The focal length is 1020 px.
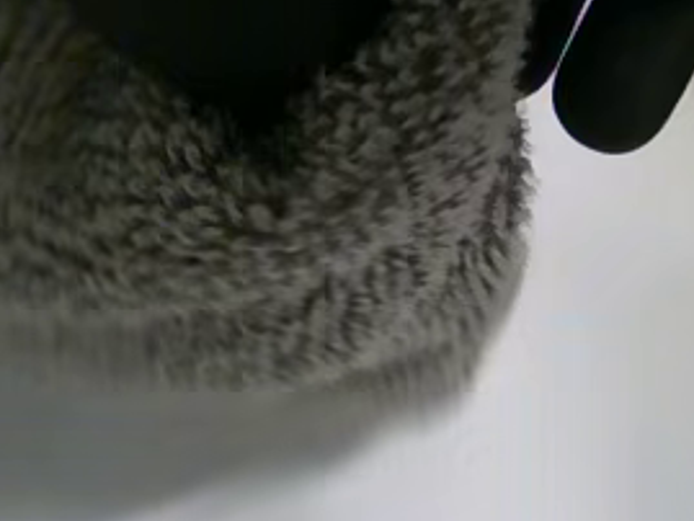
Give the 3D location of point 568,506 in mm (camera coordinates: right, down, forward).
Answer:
(69, 76, 316)

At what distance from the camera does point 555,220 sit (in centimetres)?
38.7

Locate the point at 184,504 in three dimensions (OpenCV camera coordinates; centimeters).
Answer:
(-3.2, 4.9, 21.6)

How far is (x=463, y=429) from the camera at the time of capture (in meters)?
0.292

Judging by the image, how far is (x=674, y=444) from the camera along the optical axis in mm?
387

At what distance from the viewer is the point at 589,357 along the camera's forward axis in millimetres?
363

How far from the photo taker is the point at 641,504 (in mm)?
350

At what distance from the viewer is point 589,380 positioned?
1.168 feet

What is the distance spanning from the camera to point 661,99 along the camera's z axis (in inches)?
5.15

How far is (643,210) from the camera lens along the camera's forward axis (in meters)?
0.464

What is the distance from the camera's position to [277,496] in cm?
23.4

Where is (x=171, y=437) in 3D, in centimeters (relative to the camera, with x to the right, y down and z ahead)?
(-3.5, 3.6, 22.0)
